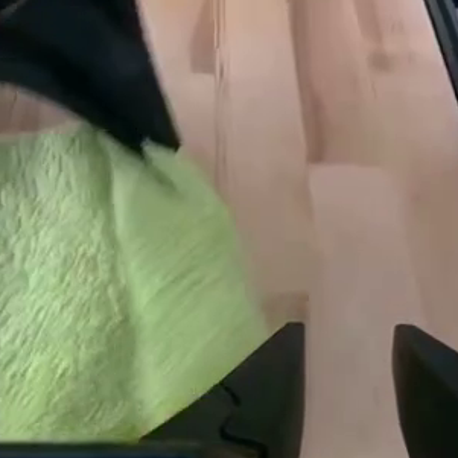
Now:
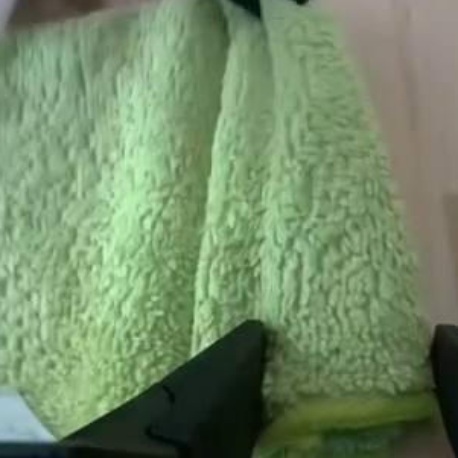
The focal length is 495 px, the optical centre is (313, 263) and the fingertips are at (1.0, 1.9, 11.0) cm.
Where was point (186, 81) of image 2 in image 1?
[71, 206]
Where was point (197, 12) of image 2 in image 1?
[74, 149]
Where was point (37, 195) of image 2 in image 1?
out of view
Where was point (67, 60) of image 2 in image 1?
out of view
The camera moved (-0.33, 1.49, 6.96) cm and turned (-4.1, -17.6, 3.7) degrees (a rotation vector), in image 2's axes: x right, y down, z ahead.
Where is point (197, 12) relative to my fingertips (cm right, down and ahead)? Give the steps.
Match in image 1: (74, 149)
Lens distortion: small
Corrected for the turn = (74, 149) rotated by (4.1, 17.6, -3.7) degrees = (232, 133)
Shift in y = 133 - 12 = 121 px
Pixels from centre = 133 - 263 = -130 px
Depth = (focal length * move down - pixels from centre * move ahead) / shift = (495 * 1.49 - (-130) * 6.96) / 121 = (737.55 - (-904.8)) / 121 = 1642.35 / 121 = 13.6 cm
Right of the camera = (x - centre x) * depth / focal length = (197 - 313) * 13.6 / 495 = -3.2 cm
Down from the camera = (y - centre y) * depth / focal length = (12 - 263) * 13.6 / 495 = -6.9 cm
Offset = (right, down, depth) - fingertips = (-3.2, -6.9, 13.6) - (1.0, 1.9, 11.0) = (-4.2, -8.8, 2.6) cm
Would closing now pinch that exact spot? no
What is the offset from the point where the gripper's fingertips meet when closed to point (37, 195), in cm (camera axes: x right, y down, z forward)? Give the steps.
Match in image 1: out of view, so can't triangulate
Depth ≈ 13.6 cm
Right of the camera = (x - centre x) * depth / focal length = (37 - 313) * 13.6 / 495 = -7.6 cm
Down from the camera = (y - centre y) * depth / focal length = (195 - 263) * 13.6 / 495 = -1.9 cm
Offset = (right, down, depth) - fingertips = (-7.6, -1.9, 13.6) - (1.0, 1.9, 11.0) = (-8.6, -3.8, 2.6) cm
Would closing now pinch that exact spot? no
